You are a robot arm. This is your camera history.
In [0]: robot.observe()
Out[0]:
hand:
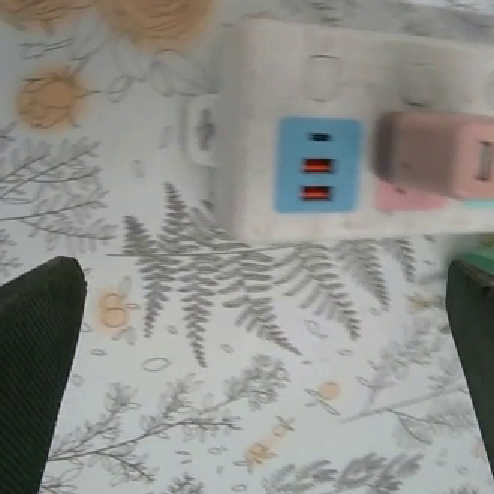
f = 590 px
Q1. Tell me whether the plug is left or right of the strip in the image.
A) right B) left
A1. A

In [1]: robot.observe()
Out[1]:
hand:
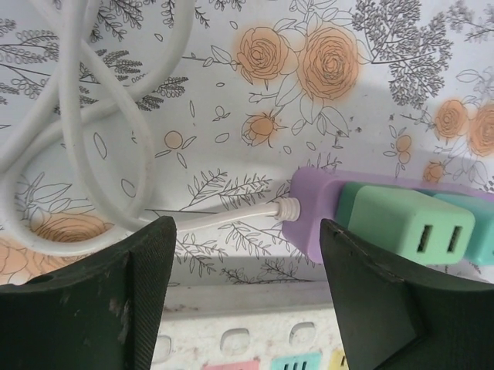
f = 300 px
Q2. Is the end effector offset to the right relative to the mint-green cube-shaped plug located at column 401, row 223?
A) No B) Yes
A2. A

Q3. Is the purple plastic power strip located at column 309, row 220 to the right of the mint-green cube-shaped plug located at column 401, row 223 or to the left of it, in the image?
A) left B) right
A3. A

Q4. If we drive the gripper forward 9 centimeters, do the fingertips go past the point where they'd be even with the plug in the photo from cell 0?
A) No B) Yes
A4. B

